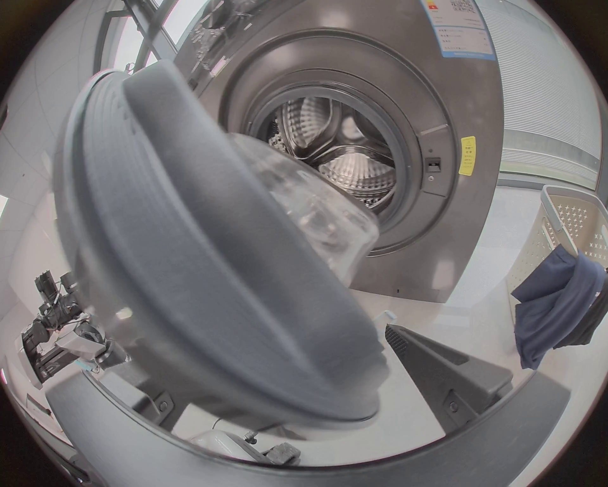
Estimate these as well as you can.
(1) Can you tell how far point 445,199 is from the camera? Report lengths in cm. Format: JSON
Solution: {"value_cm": 20.2}
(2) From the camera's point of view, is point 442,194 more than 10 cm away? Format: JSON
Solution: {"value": true}
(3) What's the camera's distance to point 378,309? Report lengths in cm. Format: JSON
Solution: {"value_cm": 52.1}
